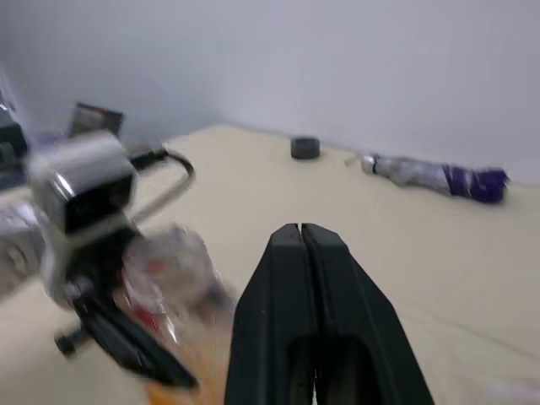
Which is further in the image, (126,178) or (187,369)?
(126,178)

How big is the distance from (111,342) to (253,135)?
2.524ft

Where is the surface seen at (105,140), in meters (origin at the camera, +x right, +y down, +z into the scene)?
(-0.092, -0.036, 0.191)

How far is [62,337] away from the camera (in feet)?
0.584

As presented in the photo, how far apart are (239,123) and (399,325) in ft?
2.971

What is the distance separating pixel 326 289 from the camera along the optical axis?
0.216ft

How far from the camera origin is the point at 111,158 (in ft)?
0.619

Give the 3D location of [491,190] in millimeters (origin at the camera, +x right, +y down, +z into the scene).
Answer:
(339, -20, 496)

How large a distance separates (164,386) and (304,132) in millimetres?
727

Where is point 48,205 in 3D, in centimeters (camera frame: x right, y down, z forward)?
(-12.2, 0.1, 18.6)

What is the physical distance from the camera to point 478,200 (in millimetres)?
516

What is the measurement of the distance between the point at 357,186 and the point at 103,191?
48.0 cm

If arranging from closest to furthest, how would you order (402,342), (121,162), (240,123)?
(402,342) < (121,162) < (240,123)

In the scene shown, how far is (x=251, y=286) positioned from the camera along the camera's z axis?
0.233 ft

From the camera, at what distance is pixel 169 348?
15.1 centimetres

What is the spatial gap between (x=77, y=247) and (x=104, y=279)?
2.9 cm

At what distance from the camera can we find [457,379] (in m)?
0.265

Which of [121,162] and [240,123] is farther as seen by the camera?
[240,123]

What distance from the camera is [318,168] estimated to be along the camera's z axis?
0.674 meters

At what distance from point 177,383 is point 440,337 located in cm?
25.8

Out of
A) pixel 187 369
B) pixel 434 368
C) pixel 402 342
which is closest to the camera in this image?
pixel 402 342

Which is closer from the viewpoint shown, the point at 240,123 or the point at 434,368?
the point at 434,368

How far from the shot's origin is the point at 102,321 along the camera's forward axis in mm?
170
